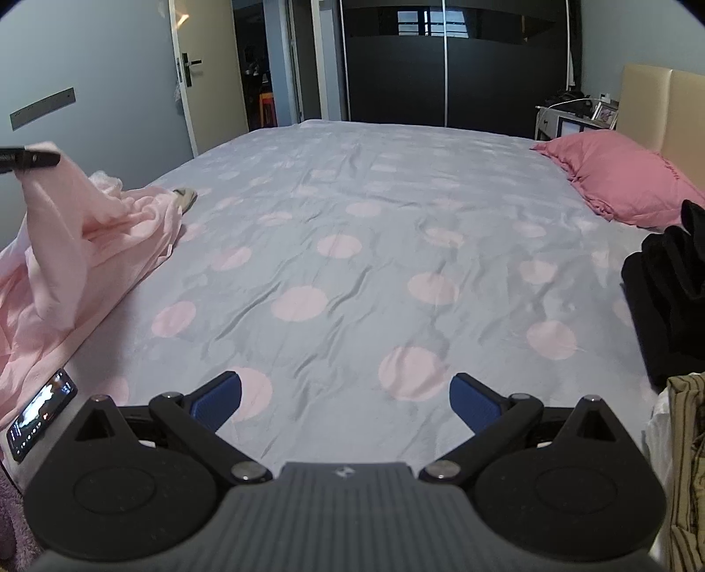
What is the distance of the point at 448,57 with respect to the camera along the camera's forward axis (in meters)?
1.652

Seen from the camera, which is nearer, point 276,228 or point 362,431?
point 362,431

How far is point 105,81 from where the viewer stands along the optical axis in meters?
1.134

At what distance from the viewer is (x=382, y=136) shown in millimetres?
1126

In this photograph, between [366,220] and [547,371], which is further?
[366,220]

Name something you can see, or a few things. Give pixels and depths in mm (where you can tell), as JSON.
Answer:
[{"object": "pink pillow", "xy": [617, 176], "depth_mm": 588}, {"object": "striped garment", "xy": [683, 449]}, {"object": "bed", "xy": [353, 247], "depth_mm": 518}, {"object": "pale pink garment", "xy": [84, 247]}, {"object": "phone", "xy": [40, 414]}]

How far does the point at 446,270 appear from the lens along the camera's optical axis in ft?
1.497

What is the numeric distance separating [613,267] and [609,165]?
435 millimetres

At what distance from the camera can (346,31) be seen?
1763 mm

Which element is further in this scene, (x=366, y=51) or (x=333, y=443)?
(x=366, y=51)

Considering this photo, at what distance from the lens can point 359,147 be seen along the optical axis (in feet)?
3.317

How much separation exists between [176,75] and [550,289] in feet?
7.502

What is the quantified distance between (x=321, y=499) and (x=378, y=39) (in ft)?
8.096

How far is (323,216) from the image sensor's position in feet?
2.007

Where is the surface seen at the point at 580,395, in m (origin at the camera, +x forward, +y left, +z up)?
(0.274, -0.248, -0.103)

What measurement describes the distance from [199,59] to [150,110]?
0.536 m

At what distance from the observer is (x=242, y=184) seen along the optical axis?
0.807 metres

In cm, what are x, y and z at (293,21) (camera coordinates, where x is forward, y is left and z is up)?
(256.7, 55.6, 294.8)
